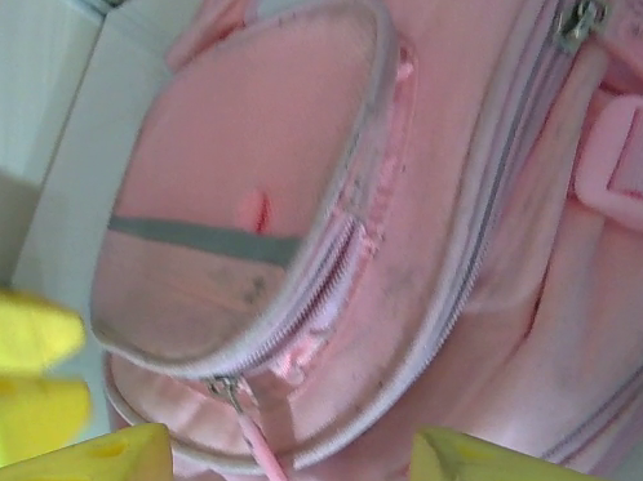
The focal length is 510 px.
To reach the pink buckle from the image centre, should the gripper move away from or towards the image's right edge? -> Towards.
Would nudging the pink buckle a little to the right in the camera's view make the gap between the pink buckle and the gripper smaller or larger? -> Larger.
